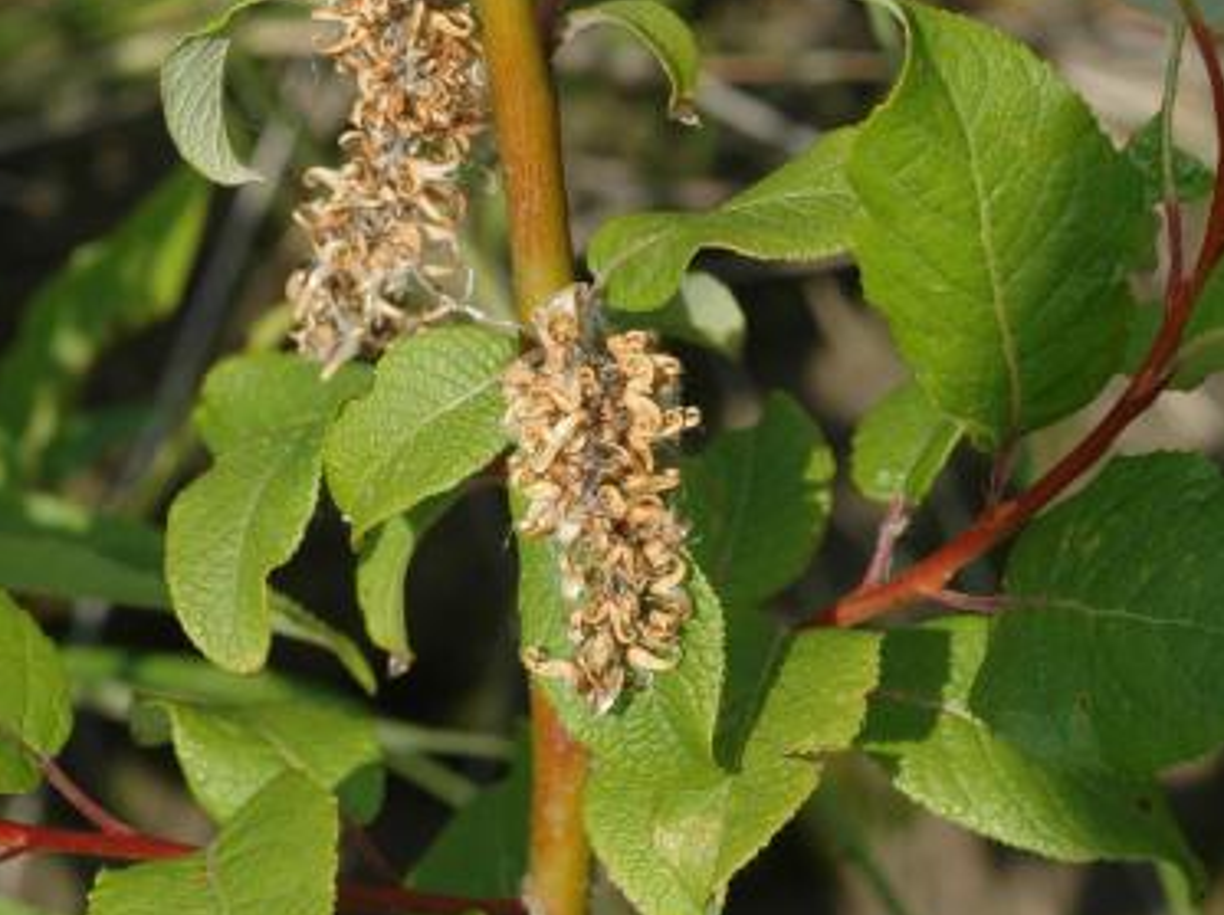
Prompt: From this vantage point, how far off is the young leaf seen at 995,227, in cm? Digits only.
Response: 32.4

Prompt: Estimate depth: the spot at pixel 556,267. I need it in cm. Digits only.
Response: 34.9

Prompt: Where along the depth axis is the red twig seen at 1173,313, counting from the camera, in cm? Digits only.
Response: 32.9

